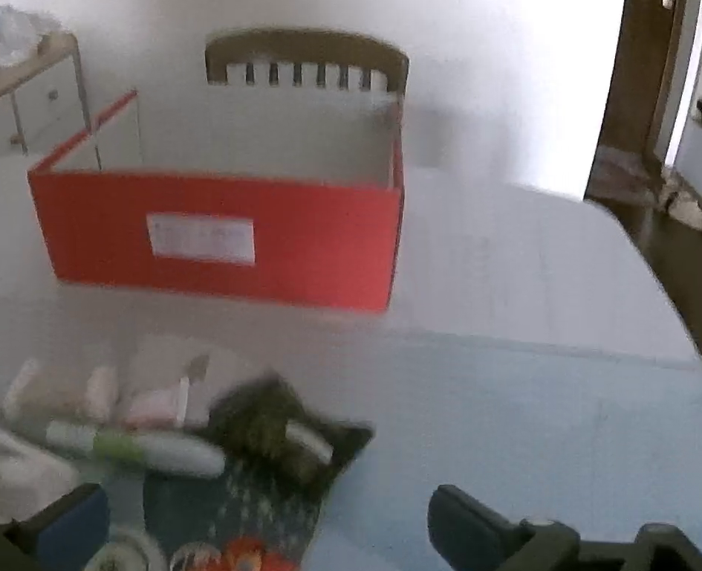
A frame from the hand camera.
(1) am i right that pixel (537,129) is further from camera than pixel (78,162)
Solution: Yep.
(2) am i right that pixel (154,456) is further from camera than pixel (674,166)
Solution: Nope.
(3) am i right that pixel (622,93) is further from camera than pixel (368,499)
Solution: Yep.
